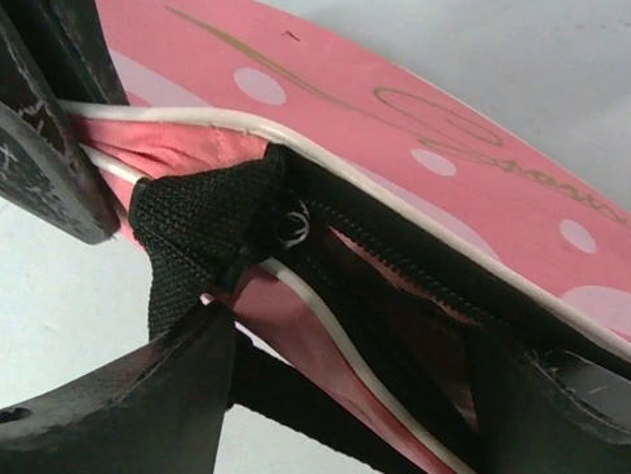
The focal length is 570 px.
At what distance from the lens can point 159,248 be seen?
0.362ft

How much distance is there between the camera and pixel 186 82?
8.14 inches

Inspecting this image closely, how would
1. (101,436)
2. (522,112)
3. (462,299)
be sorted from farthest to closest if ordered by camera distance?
1. (522,112)
2. (462,299)
3. (101,436)

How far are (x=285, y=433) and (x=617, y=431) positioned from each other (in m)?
0.215

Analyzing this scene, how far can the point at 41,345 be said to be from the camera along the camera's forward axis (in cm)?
27.1

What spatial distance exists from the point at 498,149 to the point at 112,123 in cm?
21.3

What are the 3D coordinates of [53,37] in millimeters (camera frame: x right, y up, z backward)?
(-44, 34, -99)

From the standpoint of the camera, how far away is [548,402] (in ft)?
0.271

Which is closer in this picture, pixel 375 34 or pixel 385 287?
pixel 385 287

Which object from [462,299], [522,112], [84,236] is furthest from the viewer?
[522,112]

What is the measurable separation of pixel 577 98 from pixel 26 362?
0.322 m

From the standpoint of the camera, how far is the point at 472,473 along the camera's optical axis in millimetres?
123

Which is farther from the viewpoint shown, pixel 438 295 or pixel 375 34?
pixel 375 34

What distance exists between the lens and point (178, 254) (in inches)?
4.31

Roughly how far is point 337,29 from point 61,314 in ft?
0.695

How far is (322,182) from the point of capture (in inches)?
4.30

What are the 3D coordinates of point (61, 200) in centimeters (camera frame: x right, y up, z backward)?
(-5.2, 0.7, -11.9)

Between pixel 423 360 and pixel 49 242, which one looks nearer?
pixel 423 360

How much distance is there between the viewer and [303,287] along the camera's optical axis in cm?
11.5

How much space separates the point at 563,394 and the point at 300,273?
0.178 ft

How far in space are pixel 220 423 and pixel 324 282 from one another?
47 mm

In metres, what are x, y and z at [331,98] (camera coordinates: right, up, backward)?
(0.008, 0.061, -0.250)

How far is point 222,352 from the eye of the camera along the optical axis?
0.140 meters
